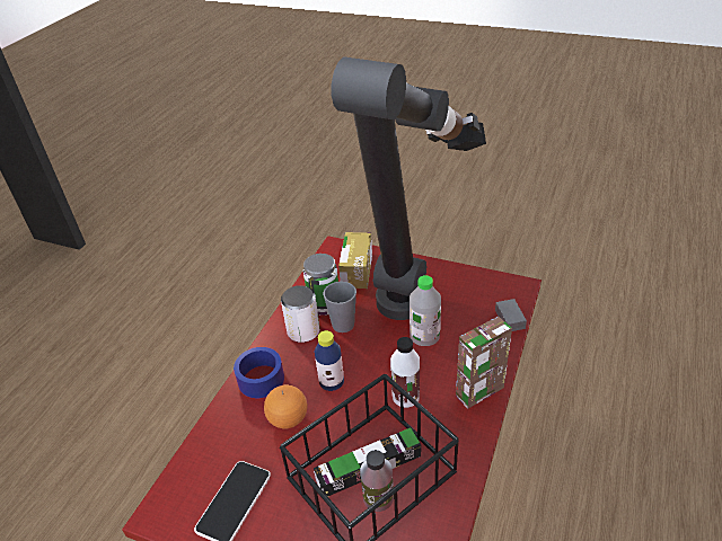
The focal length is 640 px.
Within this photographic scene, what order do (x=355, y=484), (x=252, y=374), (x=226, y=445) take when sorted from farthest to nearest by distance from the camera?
(x=252, y=374), (x=226, y=445), (x=355, y=484)

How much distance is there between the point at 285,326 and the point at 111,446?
1.295 m

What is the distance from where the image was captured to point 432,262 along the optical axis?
5.255 feet

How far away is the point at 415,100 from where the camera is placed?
1.202 m

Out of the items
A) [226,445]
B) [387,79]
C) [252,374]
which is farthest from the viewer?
[252,374]

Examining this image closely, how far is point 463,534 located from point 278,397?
1.353 ft

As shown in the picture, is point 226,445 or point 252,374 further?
point 252,374

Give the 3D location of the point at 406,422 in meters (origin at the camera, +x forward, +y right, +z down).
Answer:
(1.243, 0.089, 0.296)

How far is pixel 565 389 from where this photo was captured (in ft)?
7.909

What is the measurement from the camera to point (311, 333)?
4.616 ft

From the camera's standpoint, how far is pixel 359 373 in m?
1.343

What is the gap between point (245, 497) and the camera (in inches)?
44.65

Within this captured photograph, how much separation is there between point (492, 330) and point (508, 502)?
1.142m

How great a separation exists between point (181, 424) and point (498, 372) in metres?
1.538

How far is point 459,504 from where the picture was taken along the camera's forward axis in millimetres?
1107

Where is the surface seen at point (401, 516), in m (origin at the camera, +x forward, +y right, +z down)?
(1.088, 0.068, 0.420)

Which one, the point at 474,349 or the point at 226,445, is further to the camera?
the point at 226,445

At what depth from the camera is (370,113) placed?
3.364 feet

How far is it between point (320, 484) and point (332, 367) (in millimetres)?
238

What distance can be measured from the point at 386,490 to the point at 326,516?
121 mm

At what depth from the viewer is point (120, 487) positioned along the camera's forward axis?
221.5 centimetres

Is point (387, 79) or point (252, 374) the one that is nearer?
point (387, 79)

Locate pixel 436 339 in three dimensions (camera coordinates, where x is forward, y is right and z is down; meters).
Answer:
(1.388, 0.164, 0.151)
